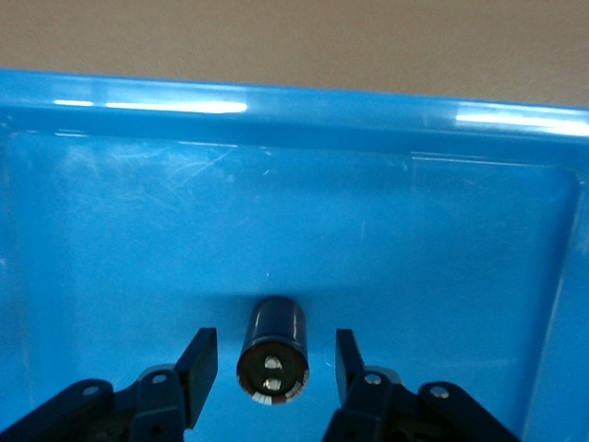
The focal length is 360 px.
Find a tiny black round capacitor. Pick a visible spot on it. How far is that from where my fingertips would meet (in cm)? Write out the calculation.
Where the fingertips would meet: pixel (275, 359), depth ≈ 16.4 cm
Tiny black round capacitor: pixel (272, 366), depth ≈ 14.2 cm
Ahead = object depth - fingertip depth = 14.2 - 16.4 = -2.2 cm
Right of the fingertips ≈ 0.1 cm
Down from the fingertips ≈ -0.6 cm
Straight-line distance = sqrt(ahead^2 + right^2 + down^2) = sqrt((-2.2)^2 + 0.1^2 + (-0.6)^2) = 2.3 cm
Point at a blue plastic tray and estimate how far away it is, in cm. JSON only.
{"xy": [421, 223], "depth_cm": 18.1}
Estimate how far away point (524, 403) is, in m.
0.205
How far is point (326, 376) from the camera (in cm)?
20.0
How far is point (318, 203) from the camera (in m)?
0.178
